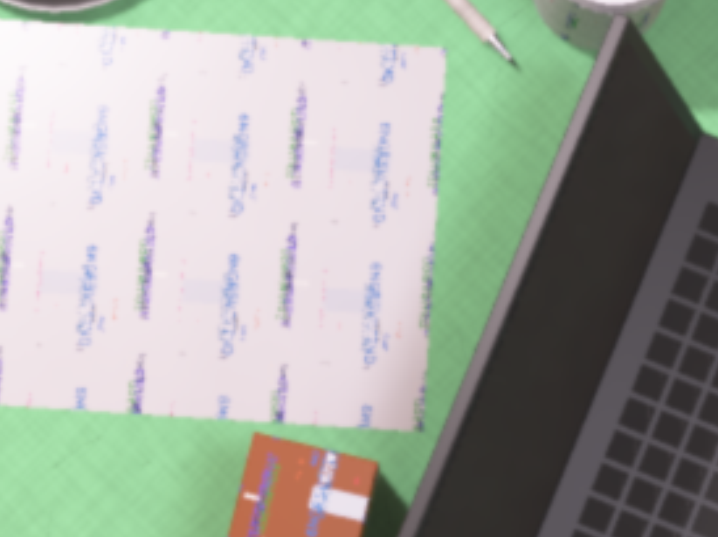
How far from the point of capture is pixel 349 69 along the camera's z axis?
1436mm

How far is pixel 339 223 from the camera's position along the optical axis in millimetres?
1427

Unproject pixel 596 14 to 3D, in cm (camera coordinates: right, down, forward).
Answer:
(12.1, -13.0, 133.7)

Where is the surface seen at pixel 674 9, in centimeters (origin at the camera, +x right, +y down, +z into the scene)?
(17.3, -14.2, 143.7)

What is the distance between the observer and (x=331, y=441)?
1.415 meters

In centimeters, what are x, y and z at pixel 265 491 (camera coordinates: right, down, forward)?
(-4.4, 10.5, 124.4)

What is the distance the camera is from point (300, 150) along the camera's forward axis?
143.1 cm

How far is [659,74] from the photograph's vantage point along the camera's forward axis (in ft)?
4.278

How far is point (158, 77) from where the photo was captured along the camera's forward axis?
1.437m

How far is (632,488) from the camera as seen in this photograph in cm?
139.8

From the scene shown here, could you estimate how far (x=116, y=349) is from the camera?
1.422 m

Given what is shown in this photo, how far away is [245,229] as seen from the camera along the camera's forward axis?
56.20 inches
